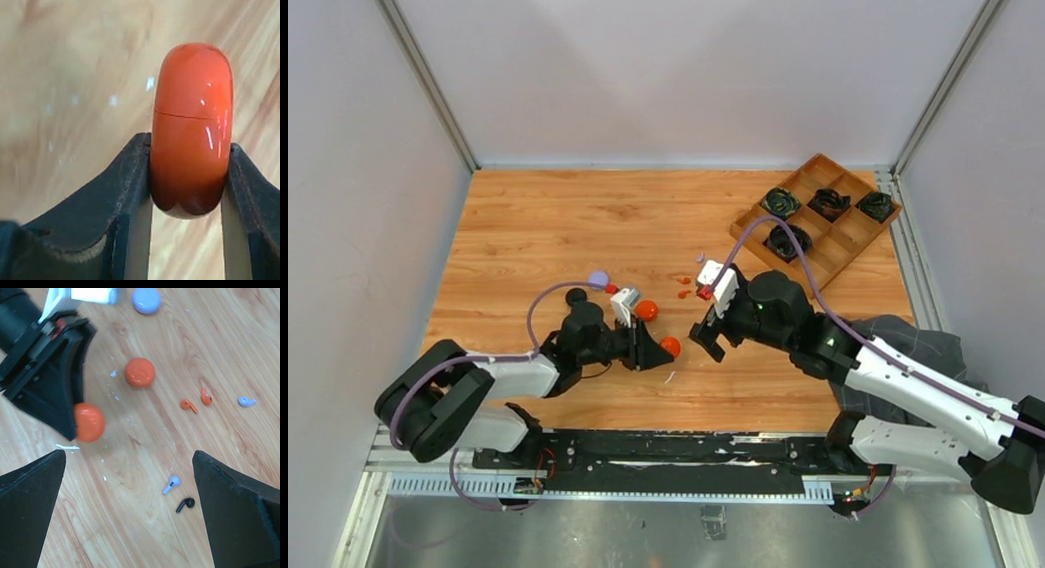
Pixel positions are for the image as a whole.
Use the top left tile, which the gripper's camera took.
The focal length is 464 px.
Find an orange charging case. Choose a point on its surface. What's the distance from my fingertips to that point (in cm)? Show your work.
Where the fingertips would meet: at (187, 147), depth ~ 14.9 cm
Orange charging case: at (190, 128), depth ~ 10.8 cm
Ahead = object depth - fingertip depth = 10.8 - 14.9 = -4.1 cm
Right of the fingertips ~ 0.1 cm
Down from the fingertips ~ -1.0 cm
Total distance = sqrt(ahead**2 + right**2 + down**2) = sqrt((-4.1)**2 + 0.1**2 + (-1.0)**2) = 4.2 cm
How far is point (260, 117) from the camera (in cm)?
30.6
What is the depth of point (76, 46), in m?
0.217
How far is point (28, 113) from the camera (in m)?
0.194
